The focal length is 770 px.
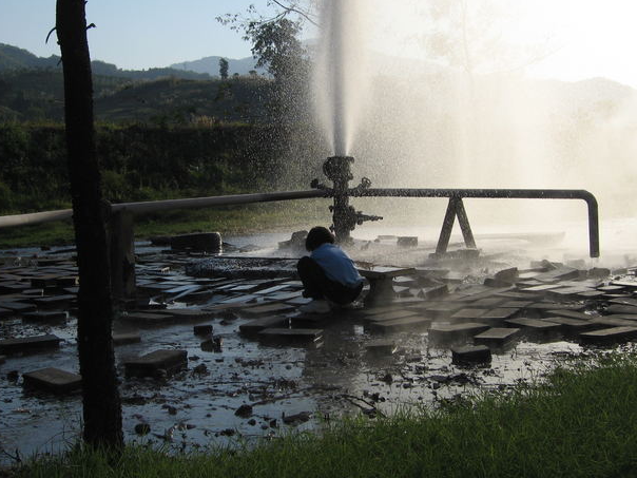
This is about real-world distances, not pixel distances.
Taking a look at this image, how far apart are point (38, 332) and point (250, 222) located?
14.2m

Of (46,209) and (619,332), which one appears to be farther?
(46,209)

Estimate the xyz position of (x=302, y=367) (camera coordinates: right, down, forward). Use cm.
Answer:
(-11, 92, 548)

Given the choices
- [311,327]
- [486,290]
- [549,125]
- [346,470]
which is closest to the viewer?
[346,470]

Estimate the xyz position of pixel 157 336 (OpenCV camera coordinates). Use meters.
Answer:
(-1.42, 0.86, 6.90)

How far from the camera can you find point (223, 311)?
7802 millimetres

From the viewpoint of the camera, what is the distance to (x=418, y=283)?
8.93 meters

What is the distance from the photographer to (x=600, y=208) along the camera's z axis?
2301 cm

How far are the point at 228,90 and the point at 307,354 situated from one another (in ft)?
116

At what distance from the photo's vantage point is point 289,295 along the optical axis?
336 inches

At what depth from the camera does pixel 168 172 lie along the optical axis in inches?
1110

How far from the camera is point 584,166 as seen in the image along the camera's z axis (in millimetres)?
28569

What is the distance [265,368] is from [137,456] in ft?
6.75

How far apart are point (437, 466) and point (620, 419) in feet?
3.62

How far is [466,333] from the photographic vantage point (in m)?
6.23

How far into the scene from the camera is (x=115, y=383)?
356 centimetres

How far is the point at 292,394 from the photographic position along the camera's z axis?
4.81 metres

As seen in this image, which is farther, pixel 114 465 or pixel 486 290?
pixel 486 290

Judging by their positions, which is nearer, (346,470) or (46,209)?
(346,470)

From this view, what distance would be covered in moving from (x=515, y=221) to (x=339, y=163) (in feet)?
34.9

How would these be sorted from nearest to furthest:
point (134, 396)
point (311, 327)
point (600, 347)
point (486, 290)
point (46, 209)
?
point (134, 396) → point (600, 347) → point (311, 327) → point (486, 290) → point (46, 209)

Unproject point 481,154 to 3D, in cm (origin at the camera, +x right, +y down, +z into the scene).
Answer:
(616, -319, 2863)

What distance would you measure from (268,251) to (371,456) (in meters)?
10.1
